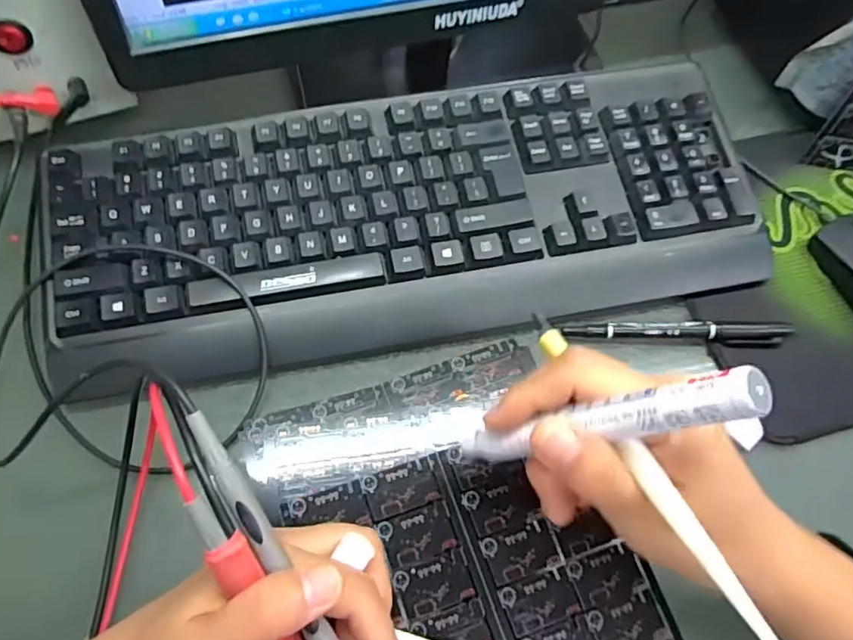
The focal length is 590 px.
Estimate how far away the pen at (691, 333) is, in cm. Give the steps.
Opposite edges: (559, 329), (792, 334)
Actual span parallel to the image plane ≈ 14.2 cm
Apparent span = sqrt((792 - 559)^2 + (334 - 329)^2) = 233 px
Depth = focal length * actual span / apparent span = 590 * 14.2 / 233 = 36.0 cm
